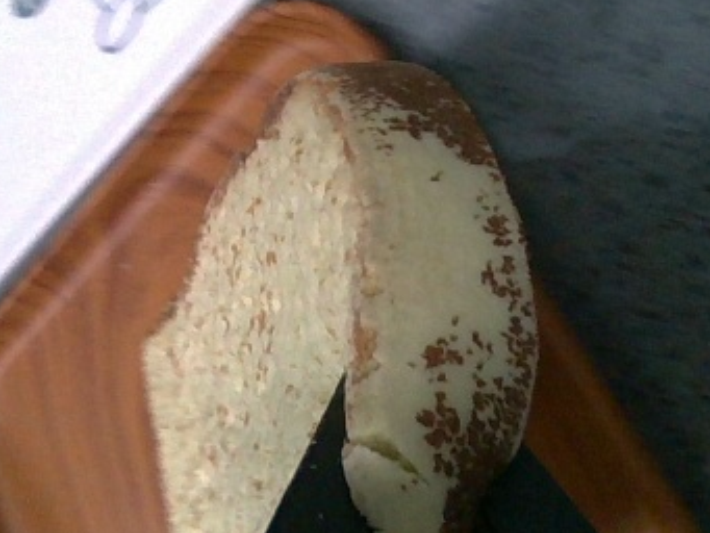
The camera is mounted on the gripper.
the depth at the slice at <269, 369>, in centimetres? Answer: It's 13.7 cm away.
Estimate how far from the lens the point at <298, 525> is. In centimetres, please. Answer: 7.2 cm.
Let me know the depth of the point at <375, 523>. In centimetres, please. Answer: Roughly 7.1 cm from the viewpoint.
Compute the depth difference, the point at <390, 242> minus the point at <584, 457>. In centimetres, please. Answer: Close to -8.2 cm.
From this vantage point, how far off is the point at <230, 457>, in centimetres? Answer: 15.9 cm, roughly.
